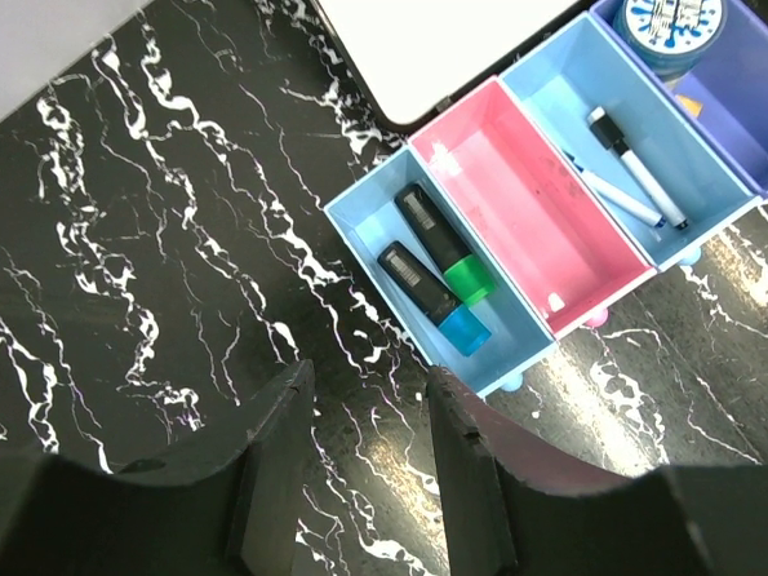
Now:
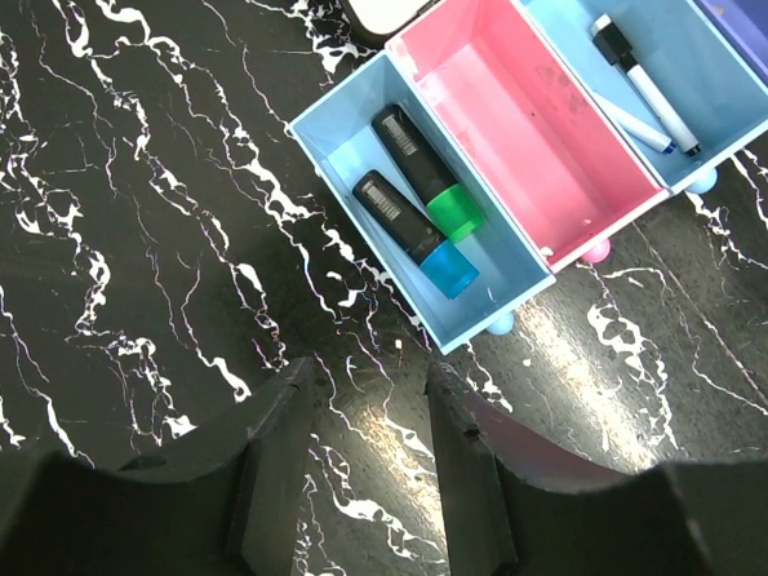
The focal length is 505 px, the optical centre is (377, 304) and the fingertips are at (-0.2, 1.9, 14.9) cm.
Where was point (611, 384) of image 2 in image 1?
[612, 435]
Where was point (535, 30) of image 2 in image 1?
[537, 129]
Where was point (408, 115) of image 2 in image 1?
[427, 193]
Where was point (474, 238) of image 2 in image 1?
[486, 302]
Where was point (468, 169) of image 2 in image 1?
[480, 247]
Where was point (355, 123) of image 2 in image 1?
[380, 199]
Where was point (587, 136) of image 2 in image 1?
[585, 216]
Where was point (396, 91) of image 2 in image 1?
[416, 173]
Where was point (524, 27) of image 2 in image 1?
[528, 126]
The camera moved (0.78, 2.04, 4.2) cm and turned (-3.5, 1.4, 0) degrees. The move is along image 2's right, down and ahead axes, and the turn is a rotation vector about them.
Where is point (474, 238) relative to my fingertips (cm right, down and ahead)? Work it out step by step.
Match in image 1: (486, 302)
Lens distortion: small
Corrected for the turn = (486, 302) rotated by (3.5, -1.4, 0) degrees = (473, 271)
Parallax in y = 271 - 238 = 33 px
Pixels from centre = 271 - 304 = -33 px
Depth = (focal length * move down - pixels from centre * move ahead) / parallax = (505 * 2.04 - (-33) * 4.2) / 33 = (1030.2 - (-138.6)) / 33 = 1168.8 / 33 = 35.4 cm
Right of the camera = (x - centre x) * depth / focal length = (474 - 377) * 35.4 / 505 = 6.8 cm
Down from the camera = (y - centre y) * depth / focal length = (238 - 304) * 35.4 / 505 = -4.6 cm
Offset = (right, down, depth) - fingertips = (6.8, -4.6, 35.4) - (-0.2, 1.9, 14.9) = (7.0, -6.5, 20.5) cm
Would closing now pinch that exact spot? no
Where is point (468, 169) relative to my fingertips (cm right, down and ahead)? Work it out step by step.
Match in image 1: (480, 247)
Lens distortion: small
Corrected for the turn = (480, 247) rotated by (3.5, -1.4, 0) degrees = (468, 216)
Parallax in y = 216 - 169 = 47 px
Pixels from centre = 216 - 304 = -88 px
Depth = (focal length * move down - pixels from centre * move ahead) / parallax = (505 * 2.04 - (-88) * 4.2) / 47 = (1030.2 - (-369.6)) / 47 = 1399.8 / 47 = 29.8 cm
Right of the camera = (x - centre x) * depth / focal length = (468 - 377) * 29.8 / 505 = 5.4 cm
Down from the camera = (y - centre y) * depth / focal length = (169 - 304) * 29.8 / 505 = -8.0 cm
Offset = (right, down, depth) - fingertips = (5.4, -8.0, 29.8) - (-0.2, 1.9, 14.9) = (5.6, -9.9, 14.9) cm
Would closing now pinch that exact spot? no
